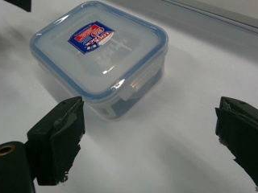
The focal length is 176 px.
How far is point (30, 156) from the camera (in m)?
0.065
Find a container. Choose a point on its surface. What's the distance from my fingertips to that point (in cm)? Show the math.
Where the fingertips would meet: at (148, 106), depth ≈ 11.2 cm
Container: at (98, 56), depth ≈ 15.0 cm
Forward = object depth - fingertip depth = 15.0 - 11.2 = 3.8 cm
Right of the fingertips ≈ -4.0 cm
Down from the fingertips ≈ -4.1 cm
Straight-line distance = √(forward² + right² + down²) = √(3.8² + (-4.0)² + (-4.1)²) = 6.9 cm
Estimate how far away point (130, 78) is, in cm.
13.8
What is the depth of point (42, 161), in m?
0.065
